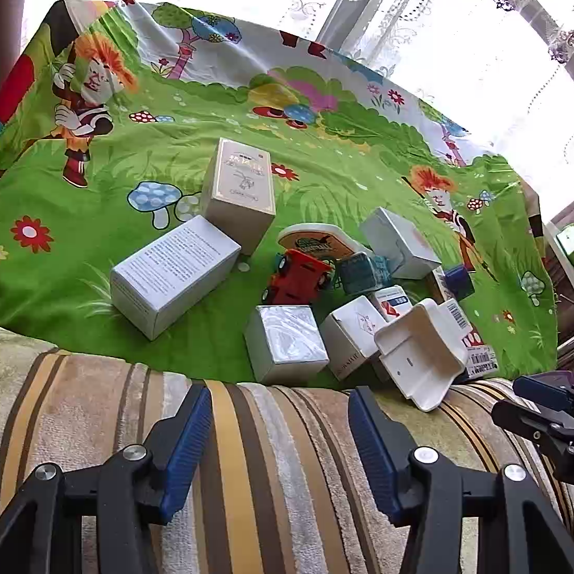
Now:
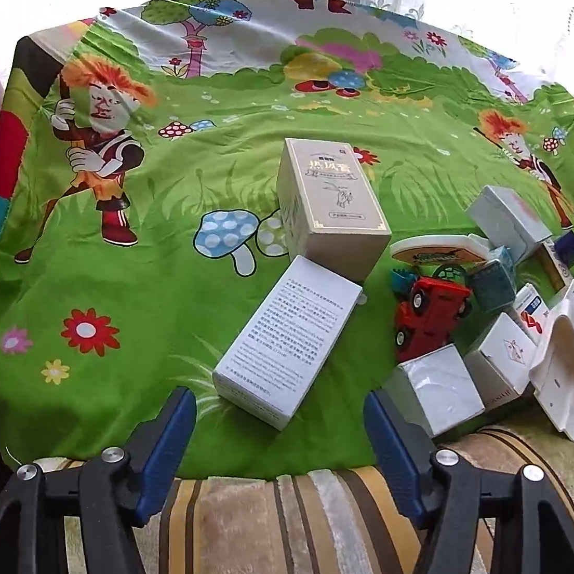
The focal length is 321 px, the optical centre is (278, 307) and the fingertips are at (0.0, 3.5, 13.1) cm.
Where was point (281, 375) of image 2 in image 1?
[159, 282]
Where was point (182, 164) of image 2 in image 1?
[139, 143]
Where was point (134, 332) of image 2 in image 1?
[64, 244]
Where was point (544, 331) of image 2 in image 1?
[399, 315]
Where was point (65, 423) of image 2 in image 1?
out of view
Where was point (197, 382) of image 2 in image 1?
[98, 290]
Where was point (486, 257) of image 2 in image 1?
[355, 249]
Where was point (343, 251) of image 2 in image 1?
[235, 220]
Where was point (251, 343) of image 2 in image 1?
[145, 257]
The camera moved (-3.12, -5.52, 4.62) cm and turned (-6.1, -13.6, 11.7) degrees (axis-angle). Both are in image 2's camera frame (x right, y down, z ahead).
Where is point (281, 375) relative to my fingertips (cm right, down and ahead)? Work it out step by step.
Same point in image 1: (159, 282)
Lens distortion: small
Without the rotation = (159, 282) rotated by (6.1, 13.6, -11.7) degrees = (233, 266)
Disparity in y = 266 - 375 = -109 px
Pixels from centre = 266 - 307 = -41 px
Depth = (focal length * move down - pixels from centre * move ahead) / disparity = (321 * (-5.52) - (-41) * 4.62) / (-109) = (-1771.92 - (-189.42)) / (-109) = -1582.5 / (-109) = 14.5 cm
Right of the camera = (x - centre x) * depth / focal length = (281 - 278) * 14.5 / 321 = 0.1 cm
Down from the camera = (y - centre y) * depth / focal length = (375 - 307) * 14.5 / 321 = 3.1 cm
Offset = (right, down, depth) - fingertips = (0.1, 3.1, 14.5) - (0.0, 3.5, 13.1) = (0.1, -0.4, 1.4) cm
Would the fingertips close on that exact spot? maybe
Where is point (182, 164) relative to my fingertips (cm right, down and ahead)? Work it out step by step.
Same point in image 1: (139, 143)
Lens distortion: too large to triangulate
Depth by eye: about 26.8 cm
Right of the camera: about -8.9 cm
Down from the camera: about -13.3 cm
Offset = (right, down, depth) - fingertips = (-8.9, -13.3, 26.8) - (0.0, 3.5, 13.1) = (-8.9, -16.8, 13.7) cm
Would the fingertips close on that exact spot? no
